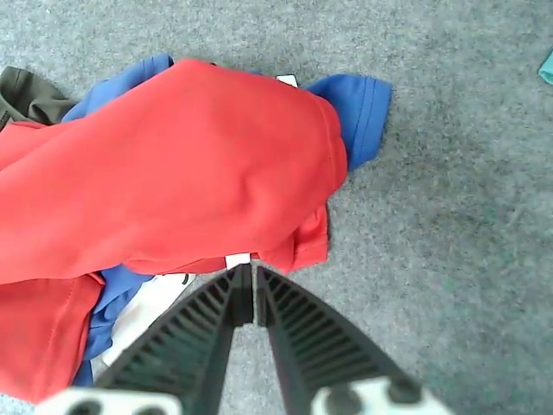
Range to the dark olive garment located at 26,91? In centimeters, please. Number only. 31.3
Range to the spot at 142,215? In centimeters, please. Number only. 19.8
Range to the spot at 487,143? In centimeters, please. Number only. 27.4
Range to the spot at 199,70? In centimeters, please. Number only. 19.4
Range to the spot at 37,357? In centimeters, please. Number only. 23.0
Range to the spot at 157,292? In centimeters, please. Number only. 30.4
